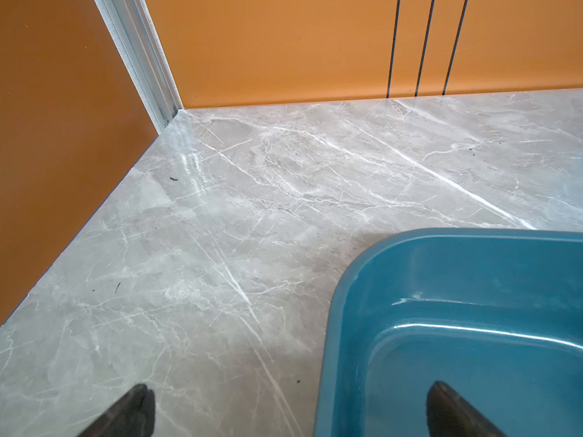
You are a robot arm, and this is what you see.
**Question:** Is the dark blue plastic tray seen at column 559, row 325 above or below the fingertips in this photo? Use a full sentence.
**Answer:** The dark blue plastic tray seen at column 559, row 325 appears above the fingertips in the photo.

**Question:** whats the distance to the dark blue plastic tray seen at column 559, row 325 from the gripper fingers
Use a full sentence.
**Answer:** The dark blue plastic tray seen at column 559, row 325 lies roughly 15 centimetres from the fingertips.

